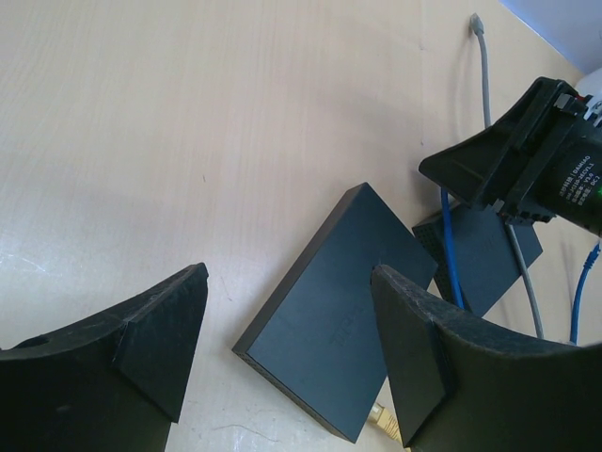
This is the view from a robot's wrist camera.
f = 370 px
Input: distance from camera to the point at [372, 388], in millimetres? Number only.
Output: 255
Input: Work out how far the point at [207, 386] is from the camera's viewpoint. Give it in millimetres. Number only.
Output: 218
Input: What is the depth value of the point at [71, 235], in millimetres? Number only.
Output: 197
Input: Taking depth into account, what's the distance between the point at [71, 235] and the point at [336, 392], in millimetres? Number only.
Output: 184
